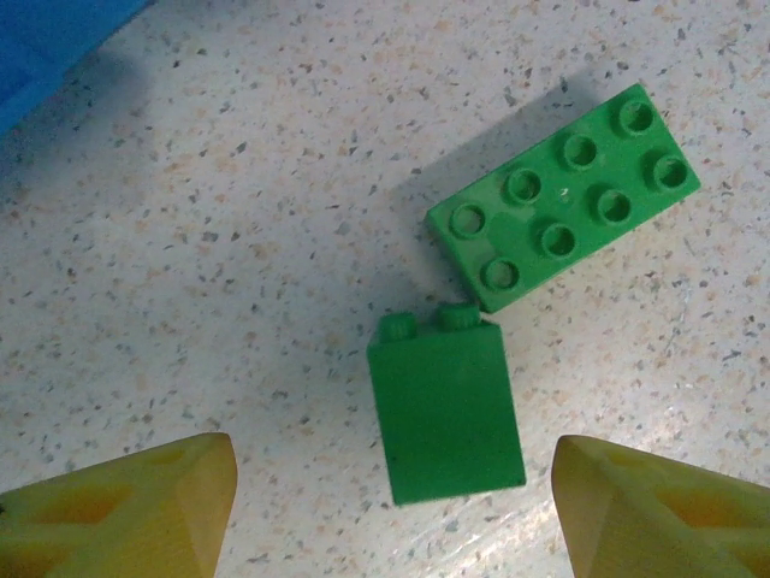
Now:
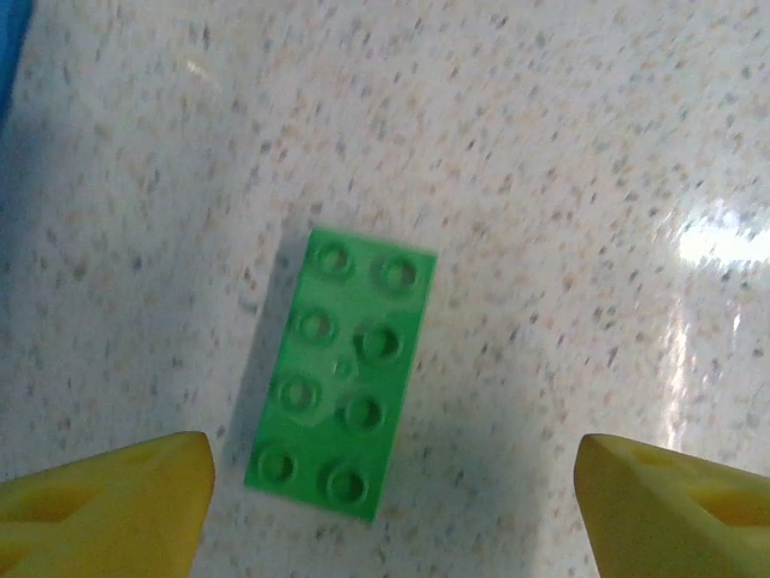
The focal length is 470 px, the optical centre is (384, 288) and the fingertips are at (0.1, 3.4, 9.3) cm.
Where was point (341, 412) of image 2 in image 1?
[541, 226]
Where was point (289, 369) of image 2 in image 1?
[528, 163]
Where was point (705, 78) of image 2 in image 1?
out of view
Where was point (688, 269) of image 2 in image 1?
out of view
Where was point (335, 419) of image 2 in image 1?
[530, 228]
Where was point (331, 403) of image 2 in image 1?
[538, 215]
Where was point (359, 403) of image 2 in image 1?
[558, 231]
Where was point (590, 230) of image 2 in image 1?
out of view
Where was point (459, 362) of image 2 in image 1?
[624, 269]
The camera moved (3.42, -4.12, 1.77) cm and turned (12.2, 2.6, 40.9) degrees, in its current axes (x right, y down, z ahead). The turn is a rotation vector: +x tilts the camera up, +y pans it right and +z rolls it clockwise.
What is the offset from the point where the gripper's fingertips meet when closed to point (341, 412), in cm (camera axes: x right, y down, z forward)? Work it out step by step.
In image 1: (541, 226)
Lens distortion: small
Without the rotation = (541, 226) rotated by (-12.2, -2.6, -40.9) degrees = (473, 241)
Disparity in y = 241 - 412 = -171 px
Pixels from centre = 241 - 288 = -47 px
Depth = (focal length * move down - pixels from centre * move ahead) / disparity = (470 * (-4.12) - (-47) * 1.77) / (-171) = (-1936.4 - (-83.19)) / (-171) = -1853.21 / (-171) = 10.8 cm
Right of the camera = (x - centre x) * depth / focal length = (341 - 384) * 10.8 / 470 = -1.0 cm
Down from the camera = (y - centre y) * depth / focal length = (412 - 288) * 10.8 / 470 = 2.8 cm
From the fingertips = (right, down, depth) - fingertips = (-1.0, 2.8, 10.8) - (0.1, 3.4, 9.3) = (-1.1, -0.6, 1.5) cm
If I closed now, would that point be between the fingertips? no
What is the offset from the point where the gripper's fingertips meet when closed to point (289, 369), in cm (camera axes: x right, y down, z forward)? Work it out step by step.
In image 1: (528, 163)
Lens distortion: small
Without the rotation = (528, 163) rotated by (-12.2, -2.6, -40.9) degrees = (423, 206)
Disparity in y = 206 - 369 = -163 px
Pixels from centre = 206 - 288 = -82 px
Depth = (focal length * move down - pixels from centre * move ahead) / disparity = (470 * (-4.12) - (-82) * 1.77) / (-163) = (-1936.4 - (-145.14)) / (-163) = -1791.26 / (-163) = 11.0 cm
Right of the camera = (x - centre x) * depth / focal length = (289 - 384) * 11.0 / 470 = -2.2 cm
Down from the camera = (y - centre y) * depth / focal length = (369 - 288) * 11.0 / 470 = 1.9 cm
From the fingertips = (right, down, depth) - fingertips = (-2.2, 1.9, 11.0) - (0.1, 3.4, 9.3) = (-2.3, -1.5, 1.7) cm
If I closed now, would that point be between the fingertips? no
